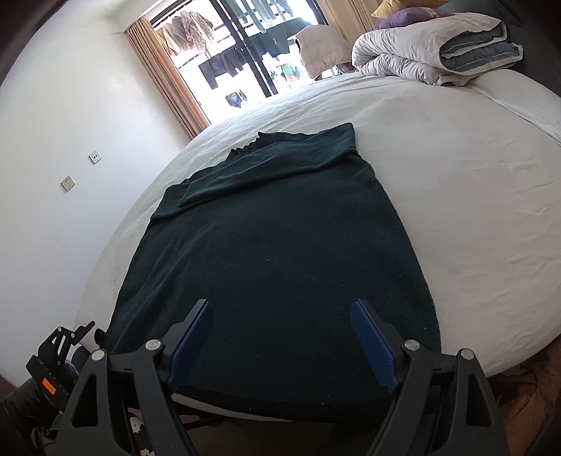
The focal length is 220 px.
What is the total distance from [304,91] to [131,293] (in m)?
1.354

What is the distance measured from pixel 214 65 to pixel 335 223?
349.7 centimetres

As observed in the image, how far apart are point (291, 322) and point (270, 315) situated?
2.3cm

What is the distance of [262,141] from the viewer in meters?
0.482

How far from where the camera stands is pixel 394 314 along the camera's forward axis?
145 mm

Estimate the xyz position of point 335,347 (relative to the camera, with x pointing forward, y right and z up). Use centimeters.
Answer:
(14.8, 3.9, -7.7)

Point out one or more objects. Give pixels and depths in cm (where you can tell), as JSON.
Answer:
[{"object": "white bed", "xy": [455, 210], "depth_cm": 18.2}, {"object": "window", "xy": [245, 46]}, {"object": "dark green sweater", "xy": [274, 253], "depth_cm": 23.6}, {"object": "rolled duvet", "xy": [427, 52]}]

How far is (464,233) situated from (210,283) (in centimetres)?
28.1

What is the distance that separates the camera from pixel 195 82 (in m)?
2.438

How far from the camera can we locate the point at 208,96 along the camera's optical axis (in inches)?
104.68

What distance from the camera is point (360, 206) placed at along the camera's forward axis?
0.775ft

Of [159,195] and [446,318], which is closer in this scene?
[446,318]

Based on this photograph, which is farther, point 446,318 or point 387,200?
point 387,200

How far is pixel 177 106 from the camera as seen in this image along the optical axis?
211.5cm

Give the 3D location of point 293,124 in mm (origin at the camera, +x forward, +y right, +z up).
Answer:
(581, 32, 360)

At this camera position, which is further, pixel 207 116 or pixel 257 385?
pixel 207 116

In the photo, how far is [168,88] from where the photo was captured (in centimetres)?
187.2

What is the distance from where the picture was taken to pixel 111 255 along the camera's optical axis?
47.6 centimetres
